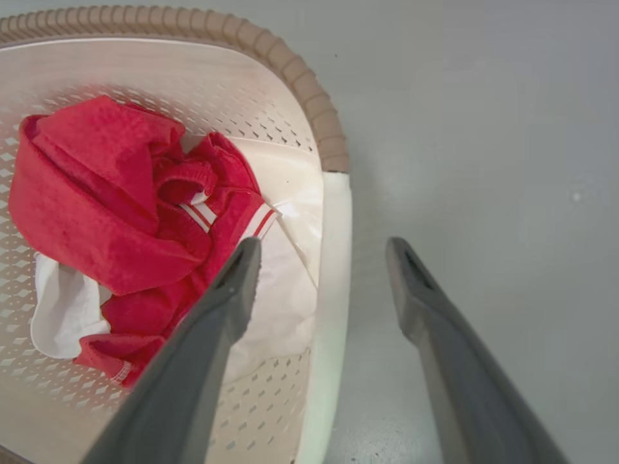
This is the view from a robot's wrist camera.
Depth of the spot at pixel (x=558, y=18) from the viewer?

211 millimetres.

is the camera less than 100 millimetres away from the spot at pixel (x=300, y=307)

No.

The spot at pixel (x=241, y=110): more than 150 millimetres from the lens or not?

Yes.

